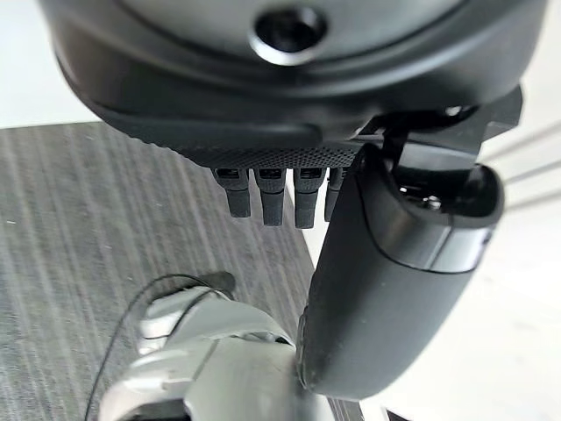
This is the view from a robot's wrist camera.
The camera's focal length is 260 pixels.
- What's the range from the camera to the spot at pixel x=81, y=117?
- 54.0 centimeters.
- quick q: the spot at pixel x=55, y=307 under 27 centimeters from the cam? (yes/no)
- No.
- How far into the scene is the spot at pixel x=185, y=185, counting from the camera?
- 60.5 centimeters.
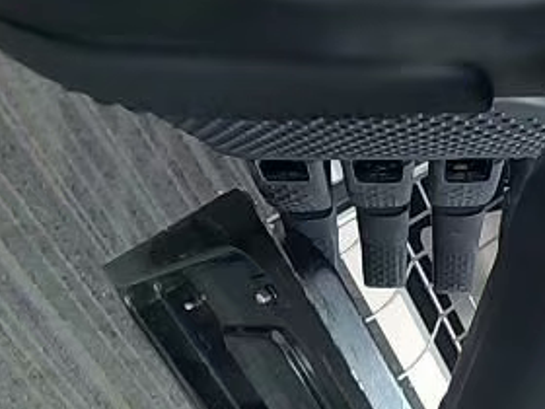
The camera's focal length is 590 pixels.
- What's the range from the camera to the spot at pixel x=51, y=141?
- 69.7 centimeters.
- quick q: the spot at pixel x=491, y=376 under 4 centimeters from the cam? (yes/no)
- No.
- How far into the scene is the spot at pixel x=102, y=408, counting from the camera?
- 70.8 centimeters.
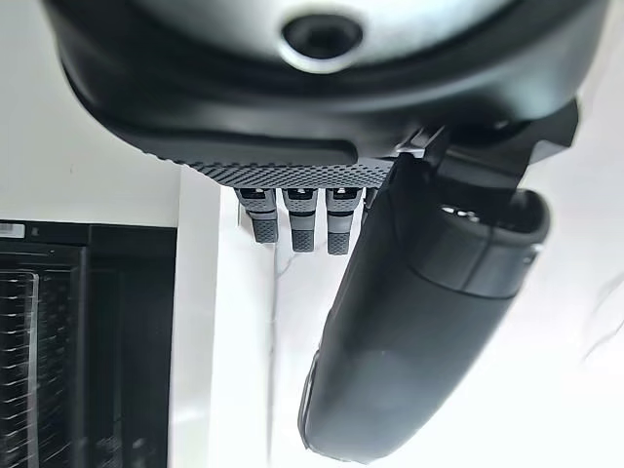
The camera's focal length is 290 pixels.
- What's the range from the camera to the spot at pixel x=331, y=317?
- 8.6 centimeters.
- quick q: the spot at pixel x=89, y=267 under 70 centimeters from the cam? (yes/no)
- Yes.
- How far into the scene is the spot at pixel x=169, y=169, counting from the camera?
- 31.4 centimeters.
